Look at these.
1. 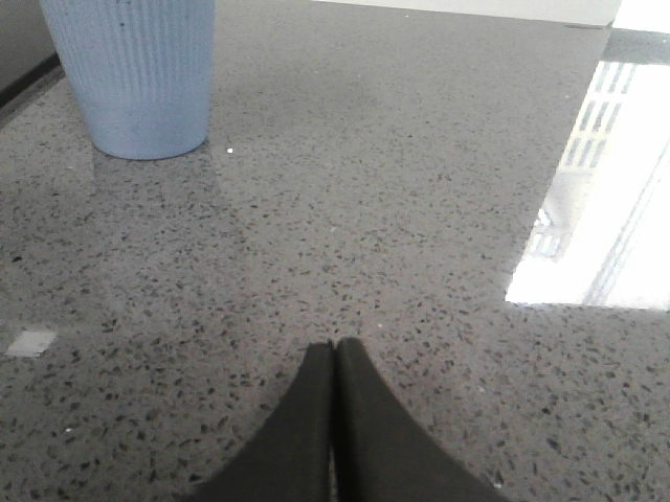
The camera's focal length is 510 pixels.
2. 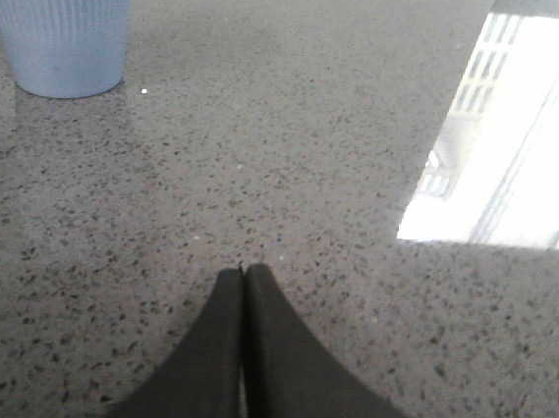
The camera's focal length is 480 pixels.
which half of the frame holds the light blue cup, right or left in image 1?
Left.

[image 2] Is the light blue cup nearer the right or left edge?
Left.

